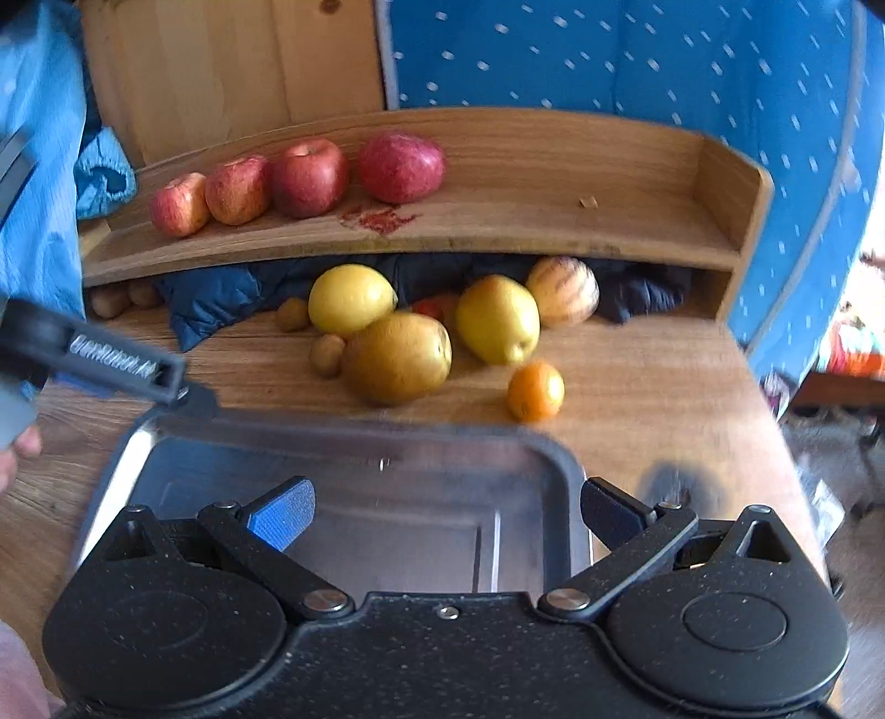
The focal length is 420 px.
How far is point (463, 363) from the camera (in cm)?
27.9
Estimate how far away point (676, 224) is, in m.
0.277
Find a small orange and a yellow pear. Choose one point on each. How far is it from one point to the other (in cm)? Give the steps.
Small orange: at (536, 390), depth ≈ 22.7 cm
Yellow pear: at (496, 316), depth ≈ 24.7 cm
Offset across the image ≈ 4.9 cm
Depth offset = 24.7 - 22.7 = 2.0 cm
Straight-line distance = √(offset across the image² + depth offset²) = √(4.9² + 2.0²) = 5.3 cm
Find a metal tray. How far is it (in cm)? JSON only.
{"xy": [447, 508], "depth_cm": 20.8}
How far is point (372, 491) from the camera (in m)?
0.216
